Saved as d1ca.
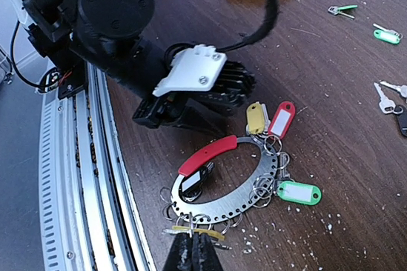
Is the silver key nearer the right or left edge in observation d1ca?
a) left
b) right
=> b
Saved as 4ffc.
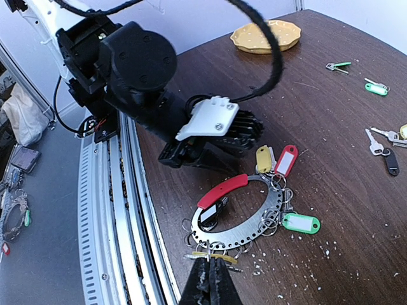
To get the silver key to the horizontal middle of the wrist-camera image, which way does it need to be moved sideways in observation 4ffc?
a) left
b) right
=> a
